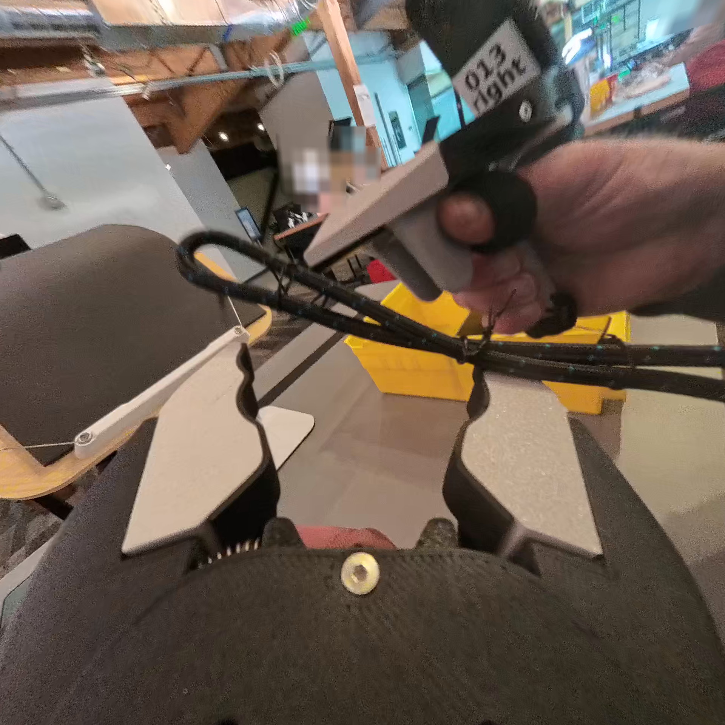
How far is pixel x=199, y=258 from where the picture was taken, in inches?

Roughly 18.4 inches

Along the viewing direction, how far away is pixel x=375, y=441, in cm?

Roughly 38.8 centimetres

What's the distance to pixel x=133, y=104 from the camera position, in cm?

Roughly 472.6 centimetres

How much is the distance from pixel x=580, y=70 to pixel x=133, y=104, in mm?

Roughly 6028 millimetres

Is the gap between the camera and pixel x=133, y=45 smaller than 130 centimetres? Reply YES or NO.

NO

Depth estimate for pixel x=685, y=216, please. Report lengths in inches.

Roughly 5.2 inches

